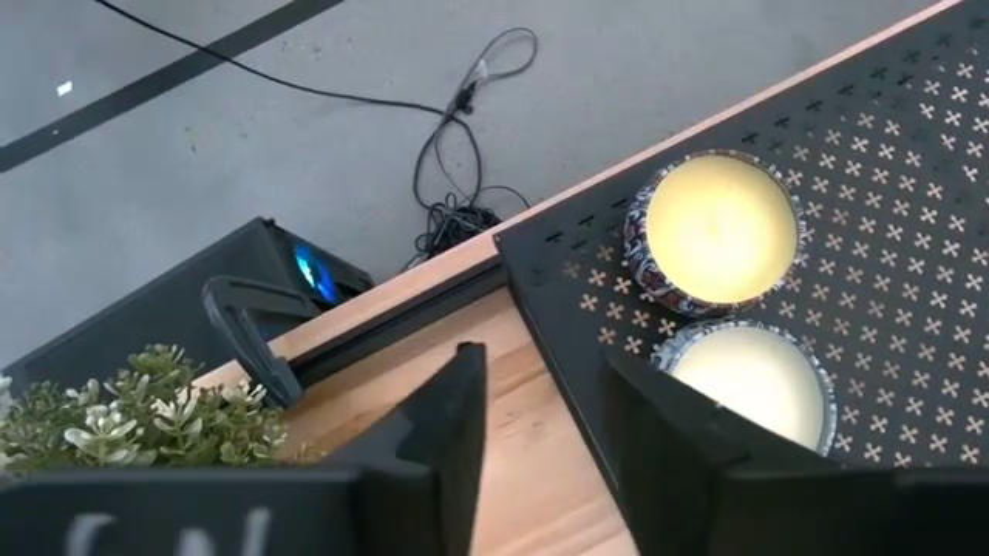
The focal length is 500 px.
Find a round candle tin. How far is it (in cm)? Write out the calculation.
Pixel: (733, 267)
Endpoints: (639, 283), (783, 185)
Size in pixels = √((783 - 639)² + (283 - 185)²) = 174 px
Actual size ≈ 6.2 cm
Distance from the camera = focal length × actual size / size in pixels = 500 × 6.2 / 174 = 17.8 cm
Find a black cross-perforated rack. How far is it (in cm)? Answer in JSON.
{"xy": [873, 133], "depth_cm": 21.5}
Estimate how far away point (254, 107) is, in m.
1.303
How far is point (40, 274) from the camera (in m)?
1.280
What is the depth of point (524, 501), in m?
0.331
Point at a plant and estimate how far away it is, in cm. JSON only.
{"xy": [149, 419], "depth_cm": 20.1}
